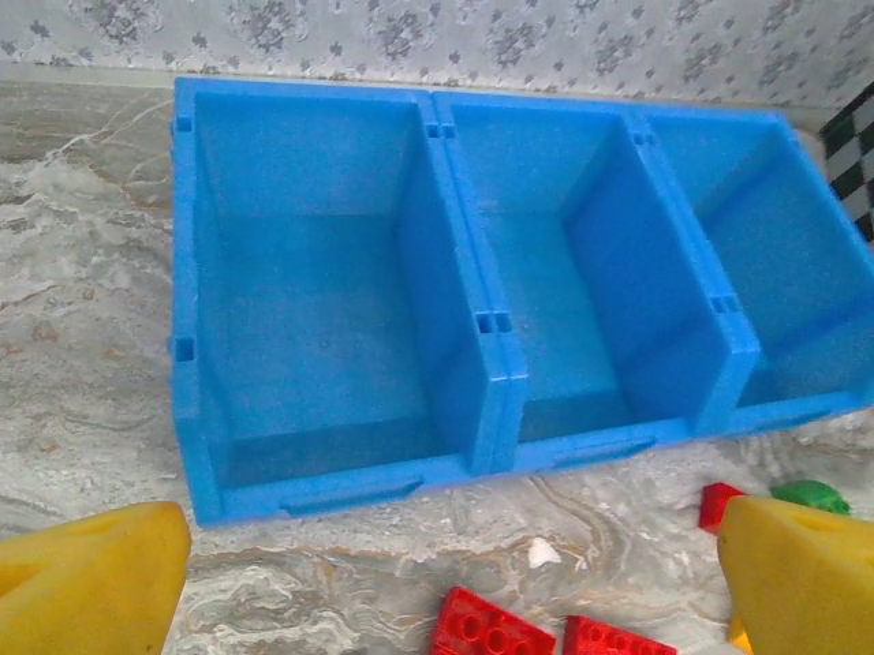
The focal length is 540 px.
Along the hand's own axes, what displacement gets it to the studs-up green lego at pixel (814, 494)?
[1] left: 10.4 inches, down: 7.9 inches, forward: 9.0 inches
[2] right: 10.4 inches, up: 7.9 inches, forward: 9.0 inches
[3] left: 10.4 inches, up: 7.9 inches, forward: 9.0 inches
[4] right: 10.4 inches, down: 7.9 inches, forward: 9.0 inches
4
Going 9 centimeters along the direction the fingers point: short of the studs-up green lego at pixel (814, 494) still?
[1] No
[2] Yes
2
